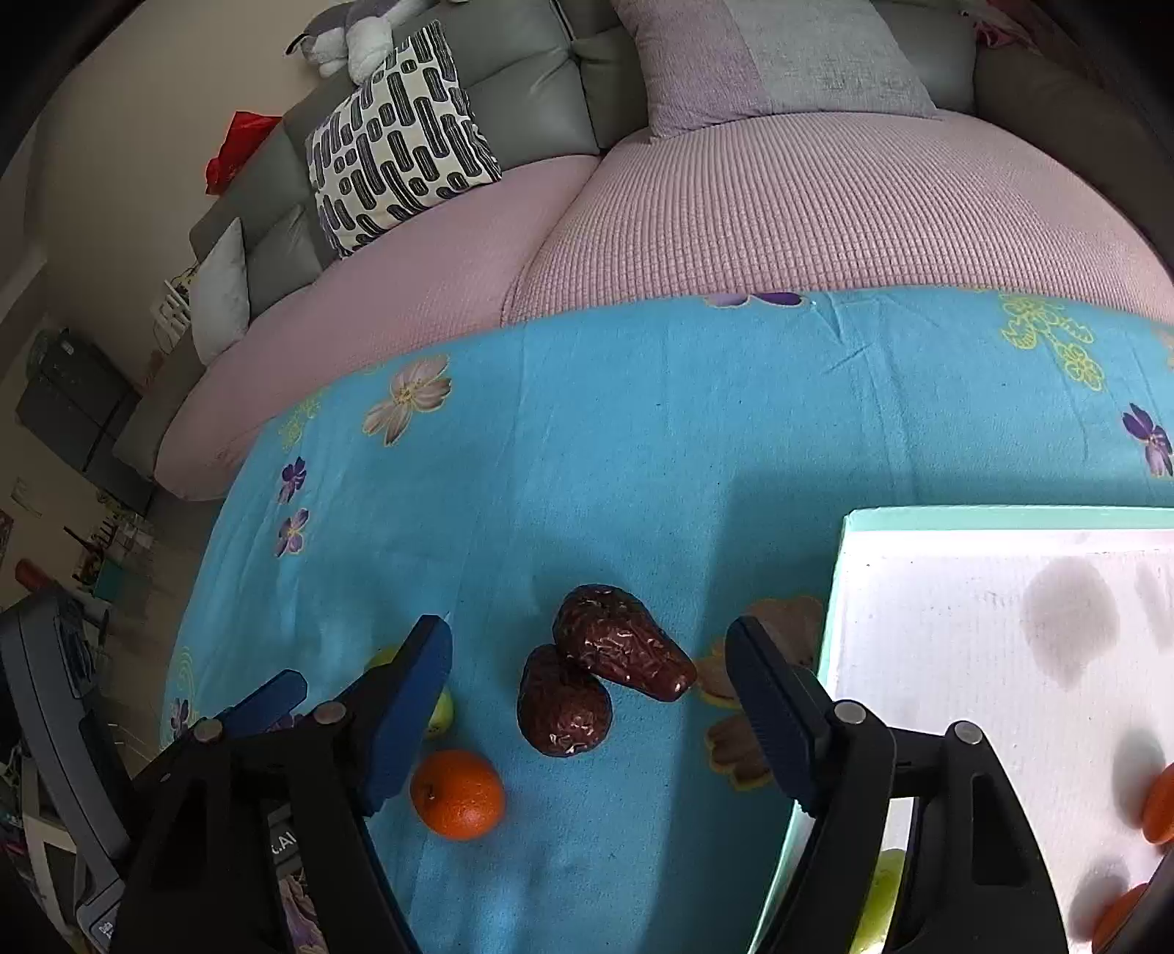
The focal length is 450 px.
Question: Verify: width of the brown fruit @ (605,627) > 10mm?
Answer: Yes.

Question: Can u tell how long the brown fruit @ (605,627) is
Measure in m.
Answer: 0.054m.

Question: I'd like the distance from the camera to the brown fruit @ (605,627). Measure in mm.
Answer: 150mm.

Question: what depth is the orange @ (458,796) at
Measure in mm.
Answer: 136mm.

